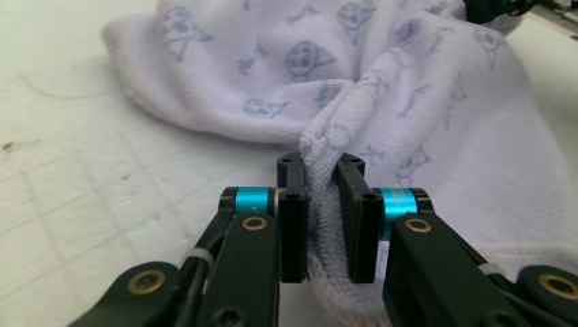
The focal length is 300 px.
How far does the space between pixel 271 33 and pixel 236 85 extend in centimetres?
3.9

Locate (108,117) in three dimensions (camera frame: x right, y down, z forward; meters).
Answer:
(-0.091, -0.023, 0.148)

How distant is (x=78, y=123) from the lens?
0.143 meters

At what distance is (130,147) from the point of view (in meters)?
0.139

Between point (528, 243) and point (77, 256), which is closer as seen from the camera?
point (77, 256)

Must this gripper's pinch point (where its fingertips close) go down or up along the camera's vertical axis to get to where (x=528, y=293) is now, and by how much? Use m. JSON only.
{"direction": "down", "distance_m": 0.016}

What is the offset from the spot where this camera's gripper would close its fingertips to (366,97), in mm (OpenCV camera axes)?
(26, -38, 22)

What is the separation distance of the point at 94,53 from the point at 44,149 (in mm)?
76

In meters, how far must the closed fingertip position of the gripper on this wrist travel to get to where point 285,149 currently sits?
0.041

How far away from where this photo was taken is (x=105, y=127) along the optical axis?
144mm

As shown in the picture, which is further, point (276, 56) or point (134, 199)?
point (276, 56)

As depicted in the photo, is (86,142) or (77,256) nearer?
(77,256)

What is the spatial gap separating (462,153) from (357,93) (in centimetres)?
8.0

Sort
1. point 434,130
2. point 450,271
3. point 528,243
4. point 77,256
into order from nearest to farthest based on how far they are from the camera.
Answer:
1. point 450,271
2. point 77,256
3. point 528,243
4. point 434,130

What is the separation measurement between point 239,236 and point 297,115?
100mm

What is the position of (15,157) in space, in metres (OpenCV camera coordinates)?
(-0.117, -0.003, 0.126)

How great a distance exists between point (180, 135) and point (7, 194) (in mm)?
70

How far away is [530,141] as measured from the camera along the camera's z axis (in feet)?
0.590

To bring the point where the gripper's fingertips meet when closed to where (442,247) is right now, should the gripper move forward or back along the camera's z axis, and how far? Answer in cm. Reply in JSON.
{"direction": "back", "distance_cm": 5.1}

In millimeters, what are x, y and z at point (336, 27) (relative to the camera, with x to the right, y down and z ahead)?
(29, -85, 184)

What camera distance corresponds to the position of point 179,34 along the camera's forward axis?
0.484 ft

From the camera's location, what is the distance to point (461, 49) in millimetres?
168

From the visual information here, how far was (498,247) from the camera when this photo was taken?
129 mm

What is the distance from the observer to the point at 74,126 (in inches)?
5.55

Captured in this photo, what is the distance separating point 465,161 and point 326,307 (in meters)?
0.129

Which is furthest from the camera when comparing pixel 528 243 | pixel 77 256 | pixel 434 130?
pixel 434 130

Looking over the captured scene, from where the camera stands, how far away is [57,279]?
0.100m
